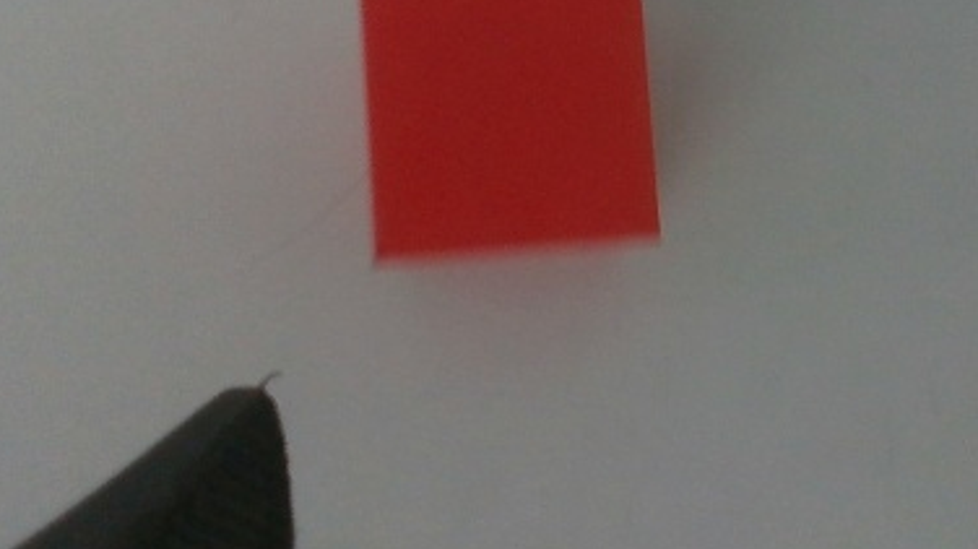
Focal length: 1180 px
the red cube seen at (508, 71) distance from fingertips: 10 cm
